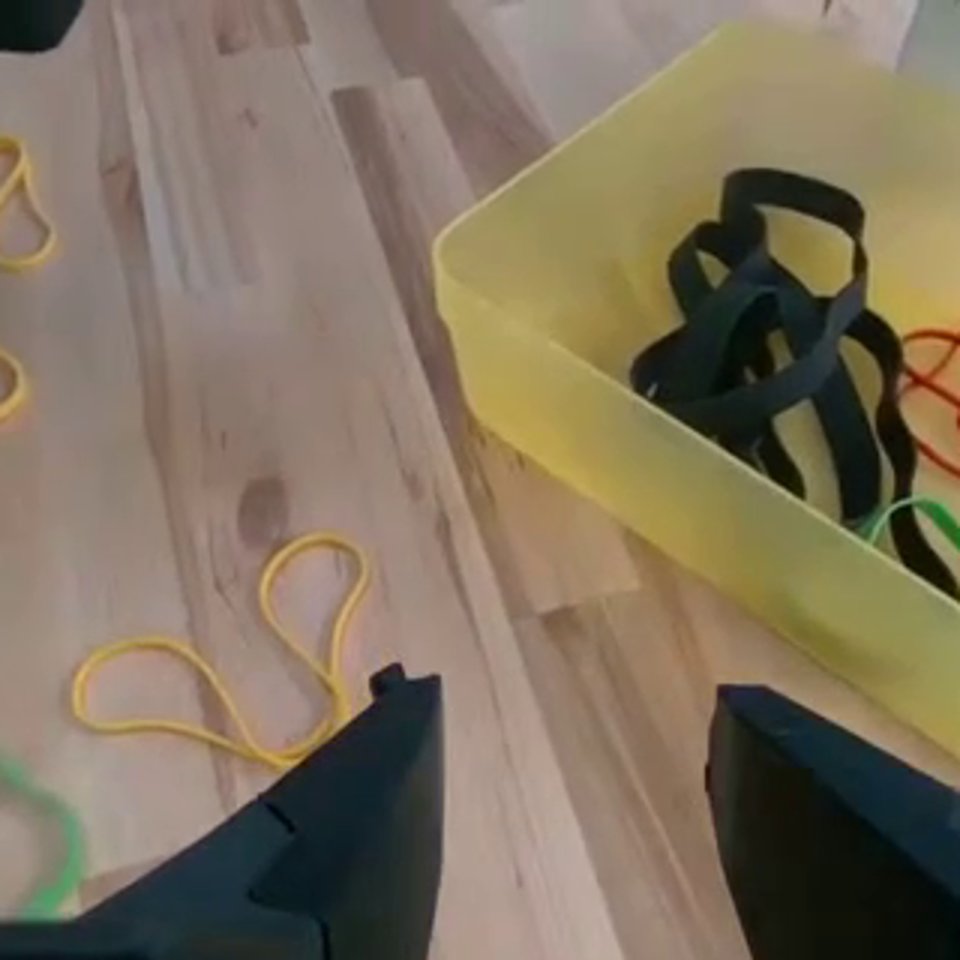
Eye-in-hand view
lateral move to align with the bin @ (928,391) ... Right 15 cm
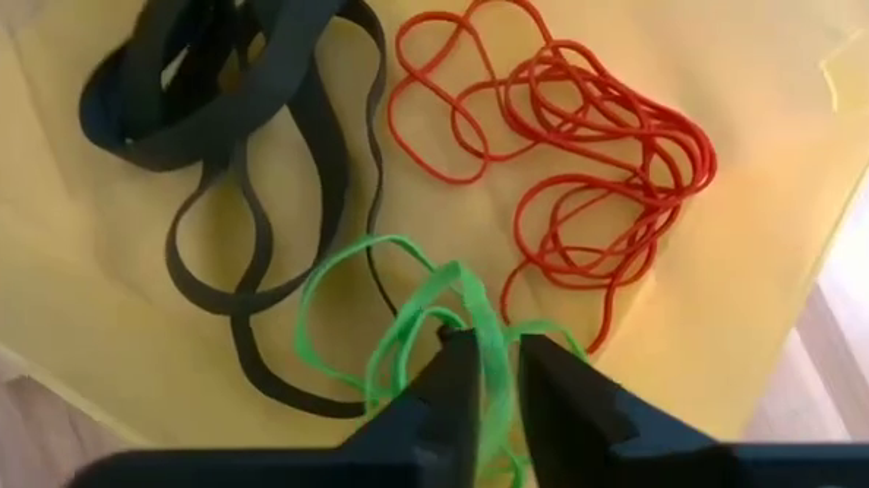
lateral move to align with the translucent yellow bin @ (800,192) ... Right 13 cm
